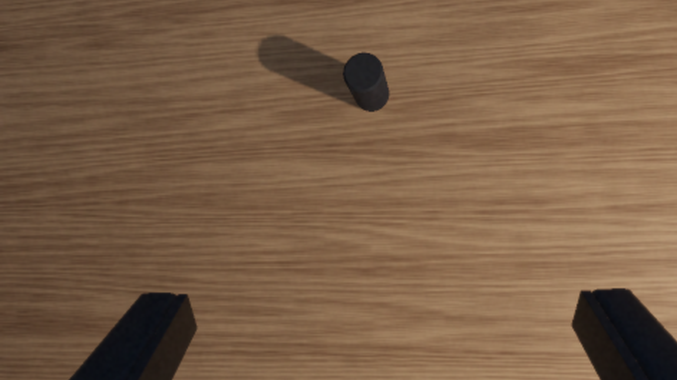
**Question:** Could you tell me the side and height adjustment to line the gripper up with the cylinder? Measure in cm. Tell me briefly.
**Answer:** Just 0.7 cm to the left and 0.7 cm up.

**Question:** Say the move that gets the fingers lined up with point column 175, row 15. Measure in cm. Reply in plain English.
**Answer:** 13.8 cm to the left and 3.1 cm up in the gripper's frame.

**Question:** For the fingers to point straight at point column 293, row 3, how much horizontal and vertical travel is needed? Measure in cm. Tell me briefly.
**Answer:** You'd go 5.6 cm to the left and 3.9 cm up.

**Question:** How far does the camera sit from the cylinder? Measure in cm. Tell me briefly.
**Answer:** About 24.0 cm.

